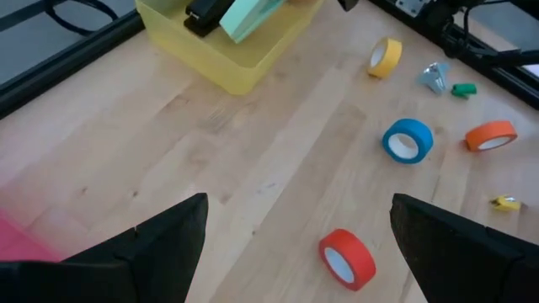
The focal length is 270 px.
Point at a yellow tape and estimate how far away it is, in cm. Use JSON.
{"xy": [386, 57], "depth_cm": 44.0}
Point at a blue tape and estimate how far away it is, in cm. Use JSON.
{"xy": [408, 140], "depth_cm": 38.4}
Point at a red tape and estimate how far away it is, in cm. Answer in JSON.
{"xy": [347, 258], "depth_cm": 26.8}
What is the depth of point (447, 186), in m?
0.41
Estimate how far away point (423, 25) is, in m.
0.56
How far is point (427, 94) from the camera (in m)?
0.49
